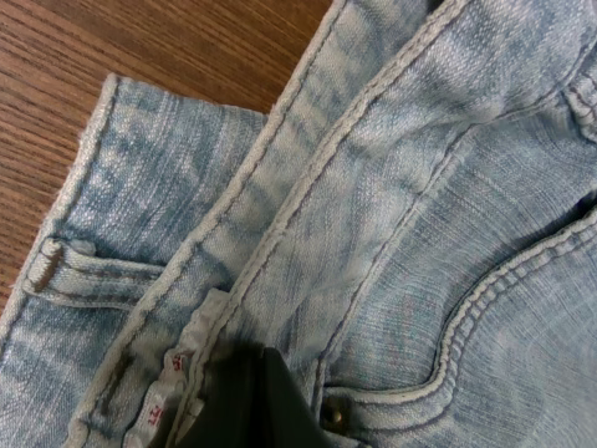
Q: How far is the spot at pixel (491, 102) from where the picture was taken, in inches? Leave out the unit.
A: 5.2
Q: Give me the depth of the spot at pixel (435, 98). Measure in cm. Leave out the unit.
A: 12.0
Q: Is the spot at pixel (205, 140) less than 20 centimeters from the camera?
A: yes
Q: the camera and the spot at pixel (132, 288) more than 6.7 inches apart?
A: no
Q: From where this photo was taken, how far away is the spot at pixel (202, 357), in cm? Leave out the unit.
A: 9.7
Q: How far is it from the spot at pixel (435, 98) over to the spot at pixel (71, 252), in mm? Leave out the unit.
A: 106
